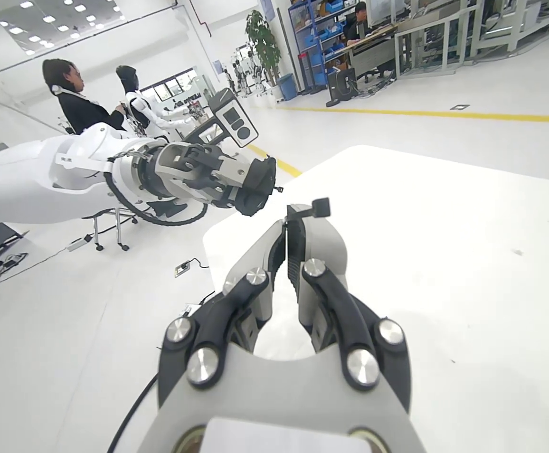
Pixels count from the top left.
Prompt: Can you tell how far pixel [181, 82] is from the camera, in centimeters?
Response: Estimated at 543.1 cm.

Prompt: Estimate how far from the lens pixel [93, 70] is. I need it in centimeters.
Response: I'd estimate 486.9 cm.

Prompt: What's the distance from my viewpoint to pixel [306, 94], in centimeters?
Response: Pixel [306, 94] sits about 463.7 cm away.

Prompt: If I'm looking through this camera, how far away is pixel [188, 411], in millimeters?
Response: Approximately 54 mm.

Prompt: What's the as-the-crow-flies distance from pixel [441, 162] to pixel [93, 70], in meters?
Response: Around 7.135 m, point to point.

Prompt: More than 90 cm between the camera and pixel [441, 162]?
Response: nope

